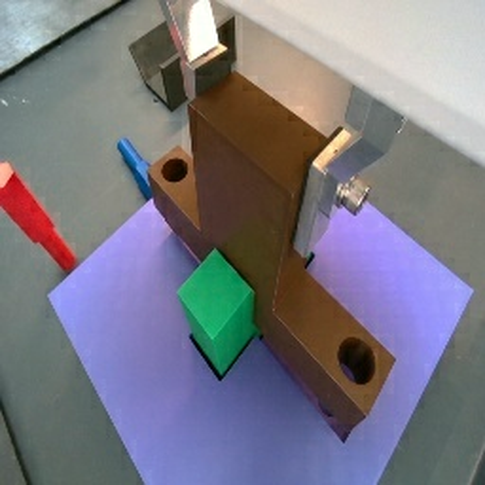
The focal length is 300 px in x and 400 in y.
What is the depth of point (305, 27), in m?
0.071
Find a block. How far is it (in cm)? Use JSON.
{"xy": [218, 304], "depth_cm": 16.5}
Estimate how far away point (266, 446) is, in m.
0.183
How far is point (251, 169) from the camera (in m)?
0.127
